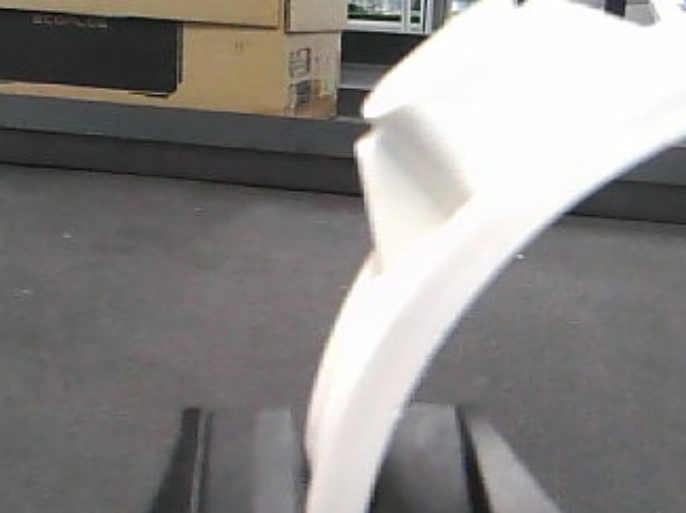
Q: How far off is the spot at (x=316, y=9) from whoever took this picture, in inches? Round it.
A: Roughly 43 inches.
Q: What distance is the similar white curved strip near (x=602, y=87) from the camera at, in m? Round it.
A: 0.09 metres, roughly.
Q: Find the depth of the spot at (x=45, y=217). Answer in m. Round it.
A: Depth: 0.96 metres.
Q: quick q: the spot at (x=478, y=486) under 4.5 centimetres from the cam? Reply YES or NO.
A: NO
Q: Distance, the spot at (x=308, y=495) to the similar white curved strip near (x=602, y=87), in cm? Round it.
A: Roughly 4 centimetres.
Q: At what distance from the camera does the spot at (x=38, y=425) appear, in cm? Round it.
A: The depth is 65 centimetres.
